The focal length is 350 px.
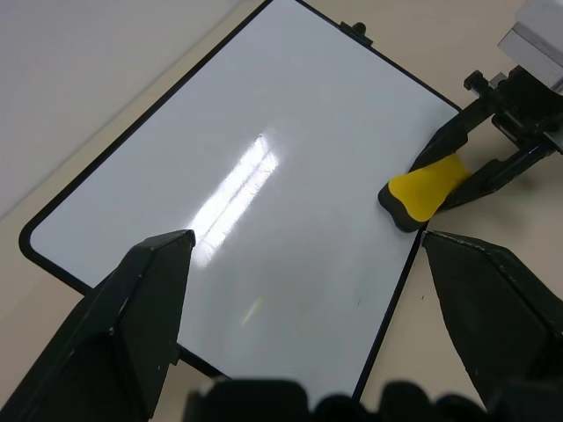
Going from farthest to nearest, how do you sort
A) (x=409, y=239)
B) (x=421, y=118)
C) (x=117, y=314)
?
1. (x=421, y=118)
2. (x=409, y=239)
3. (x=117, y=314)

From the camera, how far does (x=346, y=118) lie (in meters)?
0.258

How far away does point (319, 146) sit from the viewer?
0.242 metres

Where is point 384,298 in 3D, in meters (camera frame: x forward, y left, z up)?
(0.214, -0.064, -0.053)

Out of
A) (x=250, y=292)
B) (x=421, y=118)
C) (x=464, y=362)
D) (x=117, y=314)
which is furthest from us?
(x=421, y=118)

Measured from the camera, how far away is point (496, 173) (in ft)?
0.710

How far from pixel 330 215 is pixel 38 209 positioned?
0.167 metres

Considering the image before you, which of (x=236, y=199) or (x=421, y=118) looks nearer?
(x=236, y=199)

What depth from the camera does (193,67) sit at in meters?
0.236

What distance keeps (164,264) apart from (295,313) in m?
0.131

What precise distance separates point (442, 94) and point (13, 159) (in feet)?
1.049

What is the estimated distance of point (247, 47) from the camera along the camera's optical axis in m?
0.256

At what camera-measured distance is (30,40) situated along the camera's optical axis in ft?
0.758

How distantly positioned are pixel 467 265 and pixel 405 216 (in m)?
0.148

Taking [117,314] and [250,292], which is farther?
[250,292]

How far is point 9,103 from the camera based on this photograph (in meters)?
0.212

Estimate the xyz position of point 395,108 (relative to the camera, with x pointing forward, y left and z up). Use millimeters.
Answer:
(276, -91, 83)

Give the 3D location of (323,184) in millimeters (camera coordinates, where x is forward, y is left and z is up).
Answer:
(232, -28, 19)

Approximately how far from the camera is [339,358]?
19.4 cm

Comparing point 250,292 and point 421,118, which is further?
point 421,118

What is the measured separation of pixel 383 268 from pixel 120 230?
157 mm

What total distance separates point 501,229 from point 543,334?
0.216 metres

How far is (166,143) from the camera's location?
0.209 metres
